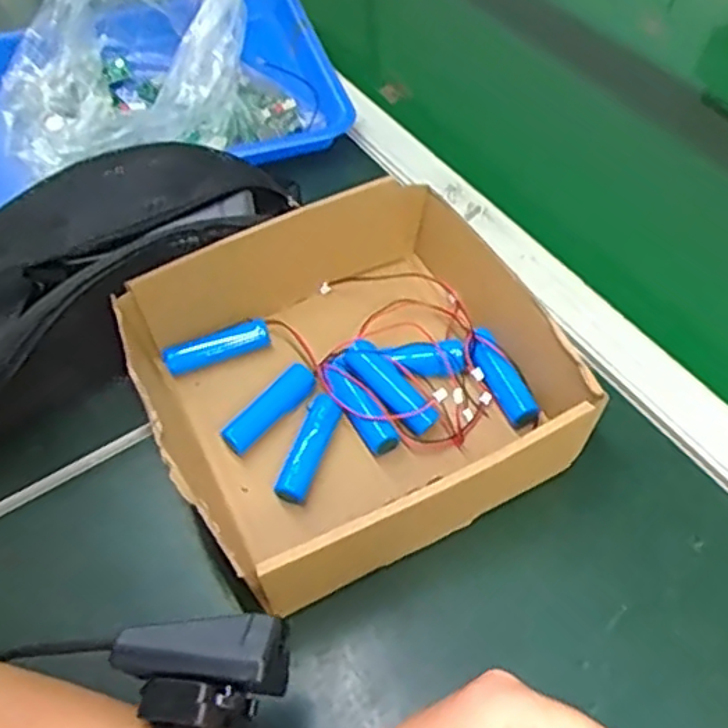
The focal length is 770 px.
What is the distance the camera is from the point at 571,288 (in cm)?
53.7

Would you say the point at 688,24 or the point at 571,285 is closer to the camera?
the point at 571,285

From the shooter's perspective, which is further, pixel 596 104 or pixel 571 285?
pixel 596 104

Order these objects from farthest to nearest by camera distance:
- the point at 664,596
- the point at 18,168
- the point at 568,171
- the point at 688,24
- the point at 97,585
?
the point at 568,171 > the point at 688,24 > the point at 18,168 > the point at 97,585 > the point at 664,596

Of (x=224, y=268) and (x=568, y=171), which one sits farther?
(x=568, y=171)

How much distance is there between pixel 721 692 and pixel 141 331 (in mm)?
376

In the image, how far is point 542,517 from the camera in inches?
16.85

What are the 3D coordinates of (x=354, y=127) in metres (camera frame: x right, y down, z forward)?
(-0.007, -0.189, 0.617)

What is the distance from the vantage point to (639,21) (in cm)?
90.0

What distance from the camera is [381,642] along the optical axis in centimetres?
39.5

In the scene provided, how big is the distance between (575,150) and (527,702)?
0.866 metres

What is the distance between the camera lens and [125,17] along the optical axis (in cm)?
67.6

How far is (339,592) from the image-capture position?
410 millimetres

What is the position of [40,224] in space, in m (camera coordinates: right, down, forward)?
(-0.221, -0.096, 0.530)

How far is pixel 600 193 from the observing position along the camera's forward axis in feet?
3.436

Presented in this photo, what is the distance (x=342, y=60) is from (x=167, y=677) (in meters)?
1.253

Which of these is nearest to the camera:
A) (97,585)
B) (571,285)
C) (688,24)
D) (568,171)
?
(97,585)

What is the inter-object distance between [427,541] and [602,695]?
0.369 ft

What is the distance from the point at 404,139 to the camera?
61.8 centimetres

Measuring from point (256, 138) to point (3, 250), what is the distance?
218 mm

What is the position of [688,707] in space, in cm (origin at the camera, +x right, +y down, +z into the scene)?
(15.5, 16.5, 37.1)

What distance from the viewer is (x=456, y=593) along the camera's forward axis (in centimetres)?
40.8

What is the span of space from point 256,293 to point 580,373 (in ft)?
0.709
